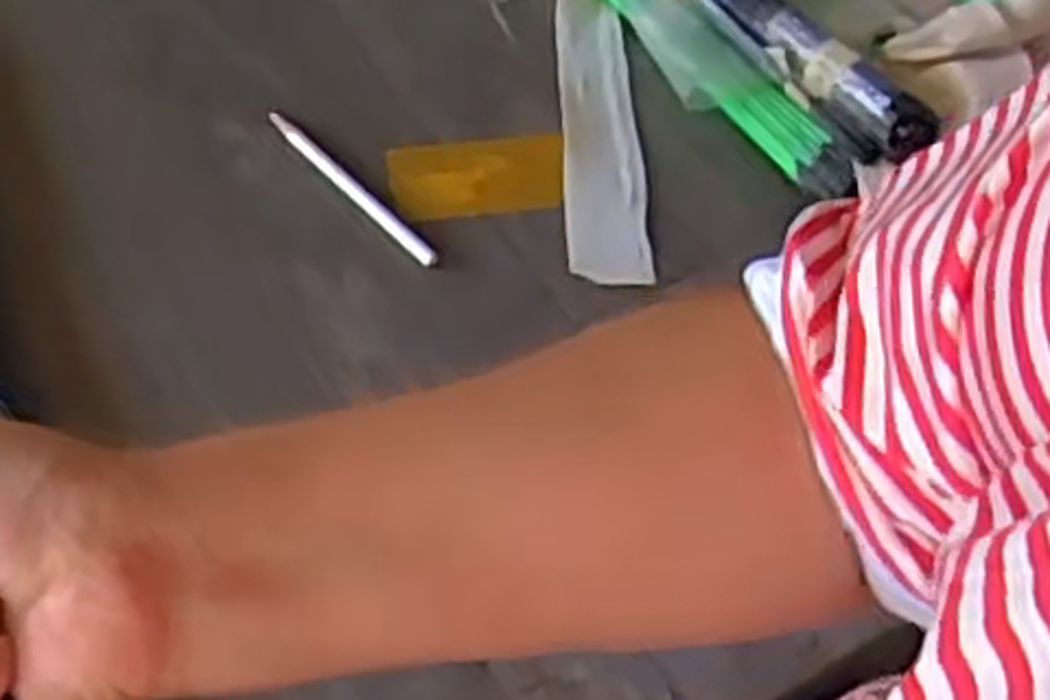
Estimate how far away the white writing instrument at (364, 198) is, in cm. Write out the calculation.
Opposite edges: (270, 111), (437, 265)
Physical span ≈ 11.6 cm
Span in the image = √((437 − 270)² + (265 − 111)²) = 227 px
Focal length ≈ 1360 px
Distance from the camera = focal length × physical span ÷ span in the image = 1360 × 11.6 ÷ 227 = 69.5 cm
